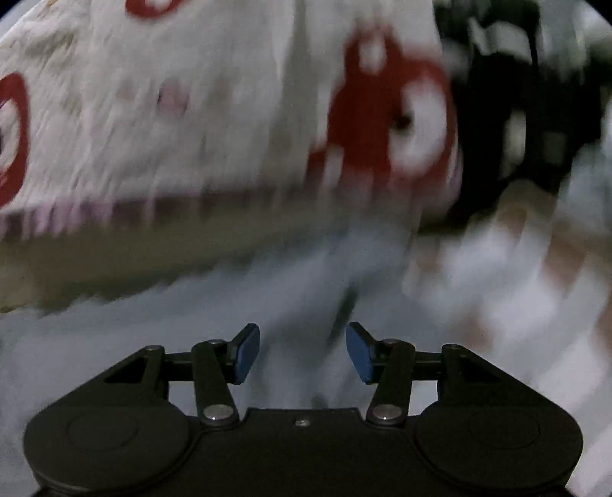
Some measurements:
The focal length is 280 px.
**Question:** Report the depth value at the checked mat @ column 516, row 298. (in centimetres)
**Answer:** 30.4 centimetres

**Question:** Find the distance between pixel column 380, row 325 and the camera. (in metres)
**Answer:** 0.308 metres

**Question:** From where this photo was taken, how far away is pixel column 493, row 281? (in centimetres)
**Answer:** 33.5 centimetres

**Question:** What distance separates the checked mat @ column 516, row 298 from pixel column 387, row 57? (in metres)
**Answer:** 0.355 metres

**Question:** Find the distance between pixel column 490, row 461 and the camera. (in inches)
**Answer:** 1.4 inches

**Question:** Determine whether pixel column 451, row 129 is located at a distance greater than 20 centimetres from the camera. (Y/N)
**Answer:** Y

